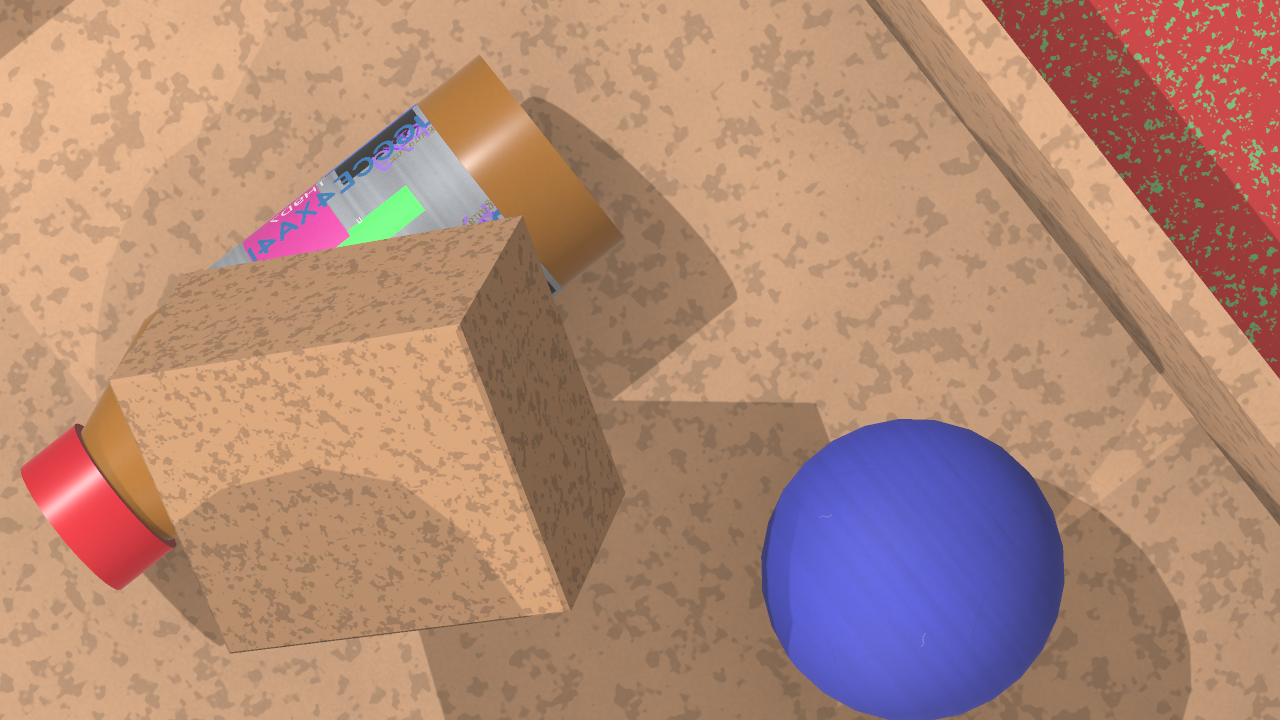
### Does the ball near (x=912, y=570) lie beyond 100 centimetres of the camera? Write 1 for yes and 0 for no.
0

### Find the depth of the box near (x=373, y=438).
approx. 56.0 centimetres

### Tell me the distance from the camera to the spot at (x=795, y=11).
approx. 65.3 centimetres

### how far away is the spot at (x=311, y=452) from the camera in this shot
approx. 56.5 centimetres

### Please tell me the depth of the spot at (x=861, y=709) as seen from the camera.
approx. 62.0 centimetres

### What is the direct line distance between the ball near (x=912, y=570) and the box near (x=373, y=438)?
approx. 10.4 centimetres

